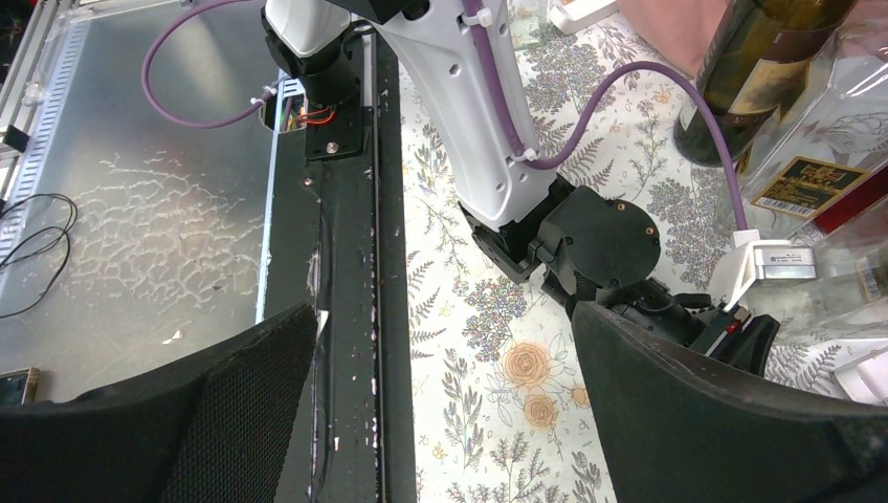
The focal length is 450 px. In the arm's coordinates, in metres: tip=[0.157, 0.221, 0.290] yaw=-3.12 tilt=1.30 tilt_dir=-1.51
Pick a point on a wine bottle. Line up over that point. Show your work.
Wine bottle: at (772, 34)
Going straight down, the gripper lands at: (497, 404)
Error right in the picture ~ 0.216 m
Error up in the picture ~ 0.227 m
Picture right, in the arm's axes = (cos(yaw), sin(yaw)) = (cos(-3.12), sin(-3.12)) = (-1.000, -0.022)
Picture up, in the arm's axes = (-sin(yaw), cos(yaw)) = (0.022, -1.000)
Move = error right * picture right + error up * picture up = 0.216 * (-1.000, -0.022) + 0.227 * (0.022, -1.000) = (-0.211, -0.232) m
Target = tip + move = (0.157, 0.221) + (-0.211, -0.232) = (-0.054, -0.011) m
Distance to move = sqrt((-0.211)**2 + (-0.232)**2) = 0.314 m
Lined up to begin with (within 0.02 m)? 0.314 >= 0.02, so no
